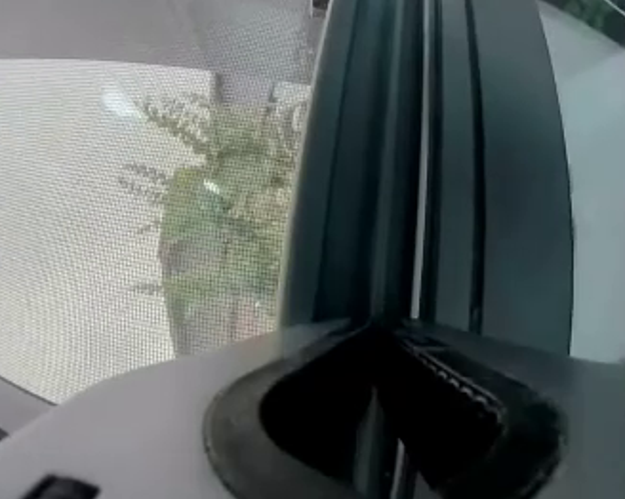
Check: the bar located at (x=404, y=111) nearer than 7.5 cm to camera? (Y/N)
N
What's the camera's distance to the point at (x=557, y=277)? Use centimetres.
11.7 cm
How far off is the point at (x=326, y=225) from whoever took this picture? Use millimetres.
117 mm
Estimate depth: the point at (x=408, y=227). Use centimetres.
11.5 cm
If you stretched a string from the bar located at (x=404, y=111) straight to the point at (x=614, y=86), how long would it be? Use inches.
22.4 in
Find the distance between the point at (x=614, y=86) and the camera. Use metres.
0.283 m
